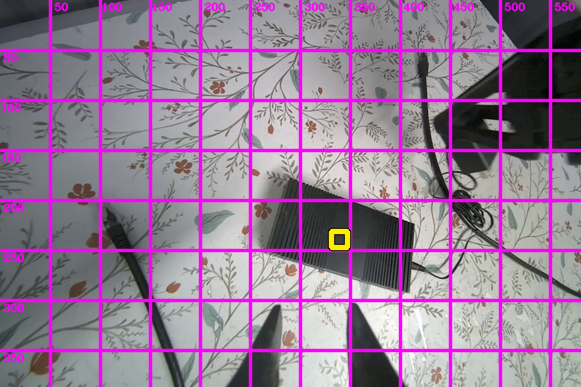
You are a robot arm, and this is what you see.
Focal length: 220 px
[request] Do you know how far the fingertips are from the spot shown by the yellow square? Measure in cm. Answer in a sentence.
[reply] Distance from the claw tips to the spot shown by the yellow square is estimated at 11.4cm.
